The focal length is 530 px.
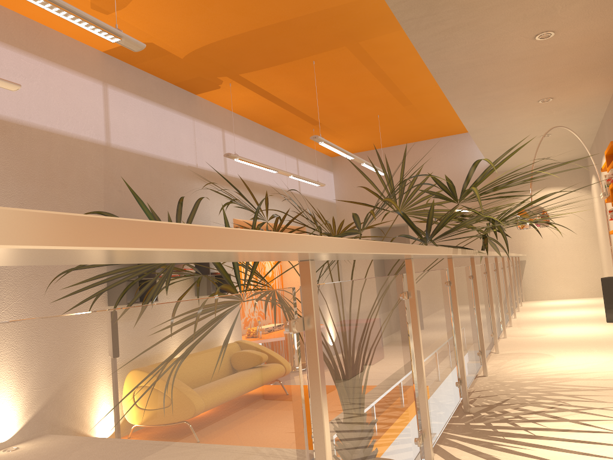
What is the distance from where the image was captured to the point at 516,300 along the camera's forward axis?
8437 millimetres

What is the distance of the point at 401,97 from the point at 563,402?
6117 mm

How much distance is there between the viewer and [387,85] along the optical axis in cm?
774

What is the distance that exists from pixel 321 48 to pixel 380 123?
11.7 feet

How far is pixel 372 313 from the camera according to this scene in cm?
171

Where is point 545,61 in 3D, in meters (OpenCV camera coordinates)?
(2.19, -1.54, 4.86)

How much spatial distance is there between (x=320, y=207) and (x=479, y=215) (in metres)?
8.74

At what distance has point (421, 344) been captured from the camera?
2107 mm

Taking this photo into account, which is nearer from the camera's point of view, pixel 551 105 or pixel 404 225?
pixel 551 105

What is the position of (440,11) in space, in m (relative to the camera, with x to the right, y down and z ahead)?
(0.94, -1.53, 3.73)

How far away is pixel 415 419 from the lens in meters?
2.05

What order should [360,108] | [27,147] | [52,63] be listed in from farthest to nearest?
[360,108], [52,63], [27,147]

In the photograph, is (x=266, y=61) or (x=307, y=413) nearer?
(x=307, y=413)

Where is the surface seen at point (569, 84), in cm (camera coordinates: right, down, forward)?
(275, -152, 555)

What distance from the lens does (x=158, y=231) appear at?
532mm

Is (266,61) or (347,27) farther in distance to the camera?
(266,61)

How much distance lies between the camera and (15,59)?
487 centimetres

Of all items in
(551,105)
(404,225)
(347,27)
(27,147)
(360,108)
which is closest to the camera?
(27,147)

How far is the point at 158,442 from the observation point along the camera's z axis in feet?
2.47

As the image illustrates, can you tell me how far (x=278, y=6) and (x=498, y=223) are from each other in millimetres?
3440

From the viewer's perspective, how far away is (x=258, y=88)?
7401 mm

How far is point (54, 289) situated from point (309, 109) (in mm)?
4981

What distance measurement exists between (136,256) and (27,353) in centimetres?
16
